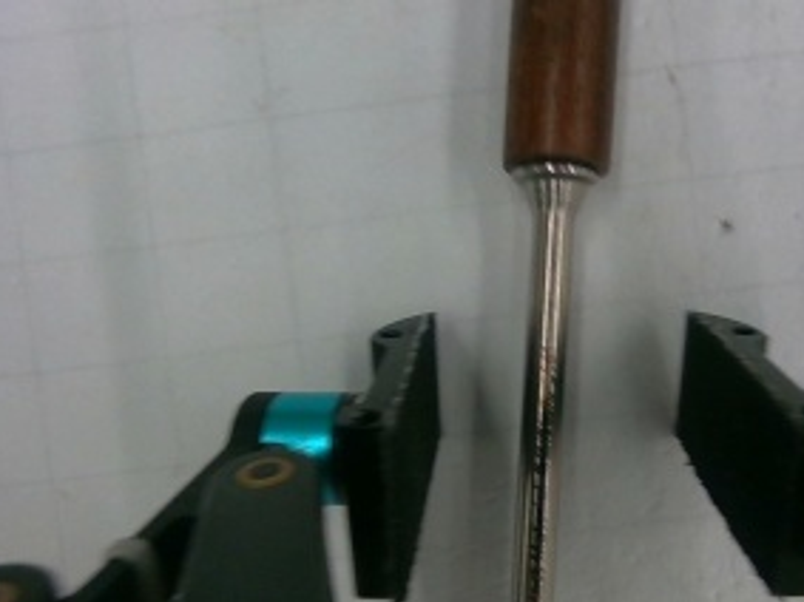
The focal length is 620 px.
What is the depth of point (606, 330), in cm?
10.3
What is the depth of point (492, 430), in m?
0.104
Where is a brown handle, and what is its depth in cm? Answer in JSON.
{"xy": [566, 29], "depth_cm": 9.1}
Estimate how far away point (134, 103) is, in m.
0.104
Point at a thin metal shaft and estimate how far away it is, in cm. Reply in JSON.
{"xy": [552, 183], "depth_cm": 9.6}
